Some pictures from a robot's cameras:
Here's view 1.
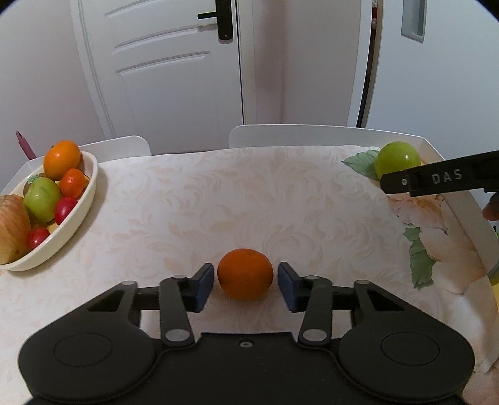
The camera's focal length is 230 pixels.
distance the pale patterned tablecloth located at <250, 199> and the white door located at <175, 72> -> The segment joining the pale patterned tablecloth located at <250, 199> and the white door located at <175, 72> has a length of 100.7 cm.
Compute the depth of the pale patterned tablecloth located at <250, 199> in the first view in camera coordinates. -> The camera sees the pale patterned tablecloth located at <250, 199> in the first view at a depth of 22.2 cm.
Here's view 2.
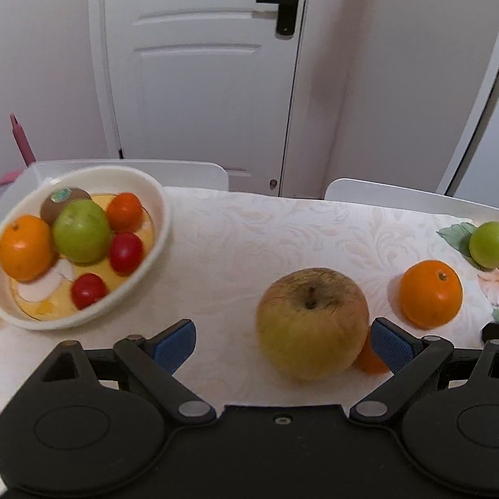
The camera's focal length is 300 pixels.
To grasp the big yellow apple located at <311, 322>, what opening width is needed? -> The span of the big yellow apple located at <311, 322> from edge to edge is 6.7 cm.
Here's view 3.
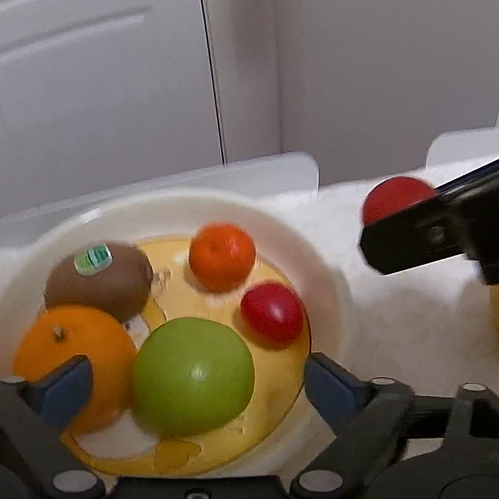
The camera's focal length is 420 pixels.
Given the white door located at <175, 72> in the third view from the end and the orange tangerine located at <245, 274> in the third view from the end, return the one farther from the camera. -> Measured from the camera, the farther of the white door located at <175, 72> in the third view from the end and the orange tangerine located at <245, 274> in the third view from the end is the white door.
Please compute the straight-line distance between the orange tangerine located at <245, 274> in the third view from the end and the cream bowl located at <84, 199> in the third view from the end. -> The straight-line distance between the orange tangerine located at <245, 274> in the third view from the end and the cream bowl located at <84, 199> in the third view from the end is 17.7 cm.
